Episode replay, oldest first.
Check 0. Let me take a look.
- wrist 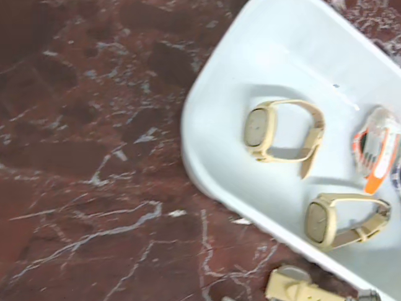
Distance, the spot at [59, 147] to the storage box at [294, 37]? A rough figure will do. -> 19 centimeters
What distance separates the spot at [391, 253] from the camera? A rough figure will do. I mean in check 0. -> 35 centimeters
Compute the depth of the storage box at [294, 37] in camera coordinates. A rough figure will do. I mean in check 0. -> 34 centimeters
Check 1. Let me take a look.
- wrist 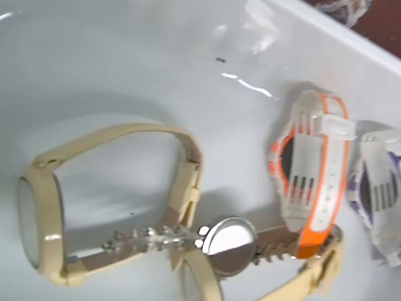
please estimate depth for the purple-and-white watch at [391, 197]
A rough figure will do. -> 20 centimeters
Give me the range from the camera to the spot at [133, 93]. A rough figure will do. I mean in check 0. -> 33 centimeters
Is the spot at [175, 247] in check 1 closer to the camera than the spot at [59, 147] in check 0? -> yes
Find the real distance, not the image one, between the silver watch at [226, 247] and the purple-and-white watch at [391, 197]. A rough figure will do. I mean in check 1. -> 9 centimeters
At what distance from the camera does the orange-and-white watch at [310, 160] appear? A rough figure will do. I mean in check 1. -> 19 centimeters
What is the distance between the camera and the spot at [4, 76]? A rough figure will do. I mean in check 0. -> 31 centimeters
